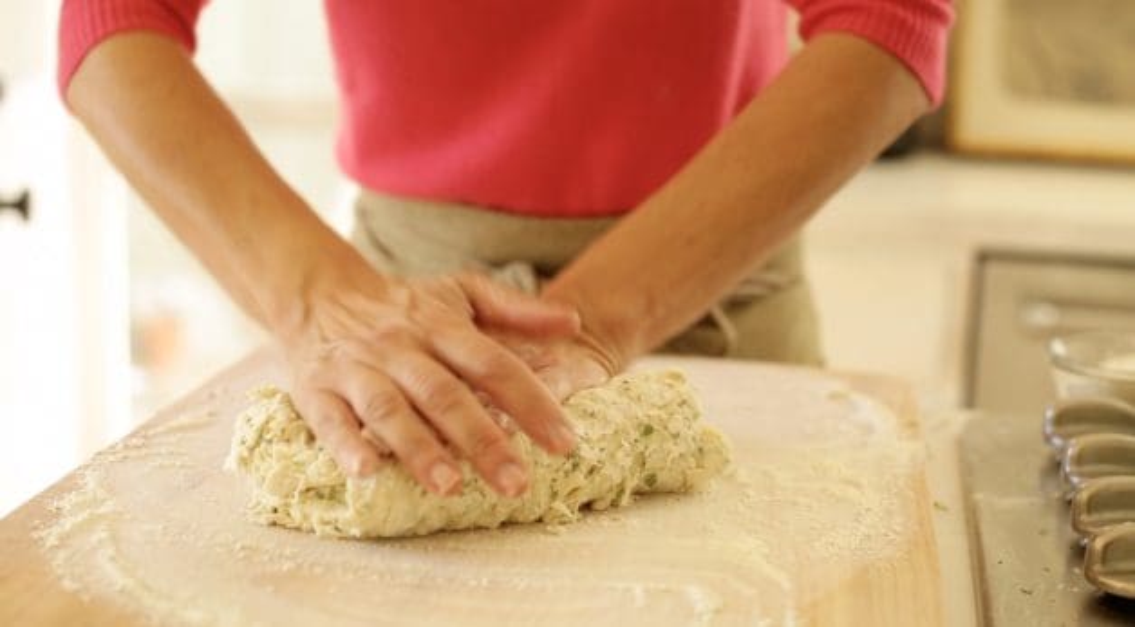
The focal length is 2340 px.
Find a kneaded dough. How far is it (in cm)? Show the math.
Location: (559, 486)
Opposite edges: (230, 468), (725, 443)
Span in the image = sqrt((725 - 230)^2 + (468 - 443)^2) = 496 px
Physical span ≈ 29.0 cm
Distance = focal length * physical span / span in the image = 2340 * 29.0 / 496 = 136.8 cm
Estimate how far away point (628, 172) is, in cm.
167.3
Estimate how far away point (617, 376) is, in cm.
146.3
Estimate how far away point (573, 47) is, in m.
1.649
